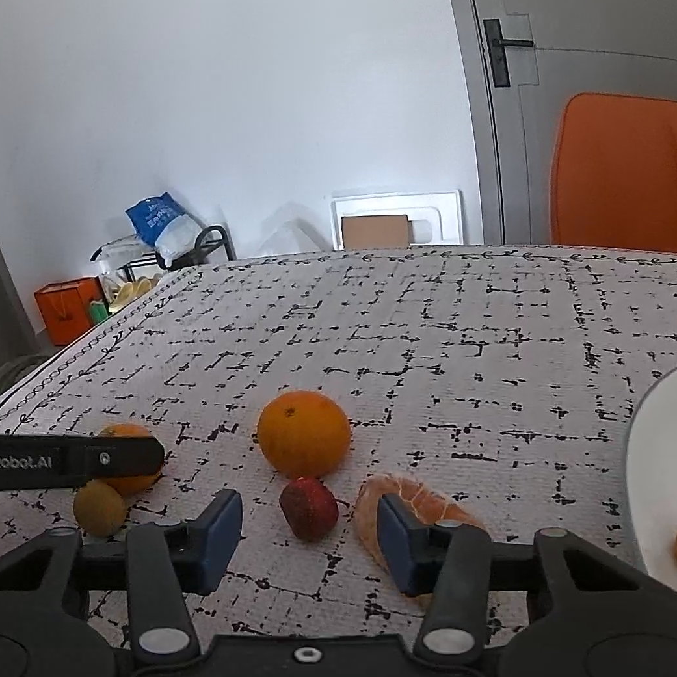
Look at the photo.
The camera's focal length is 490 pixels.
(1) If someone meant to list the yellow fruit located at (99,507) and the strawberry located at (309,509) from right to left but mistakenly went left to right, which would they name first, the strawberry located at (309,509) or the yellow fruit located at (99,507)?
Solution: the yellow fruit
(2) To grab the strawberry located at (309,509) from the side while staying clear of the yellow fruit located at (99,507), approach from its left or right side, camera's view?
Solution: right
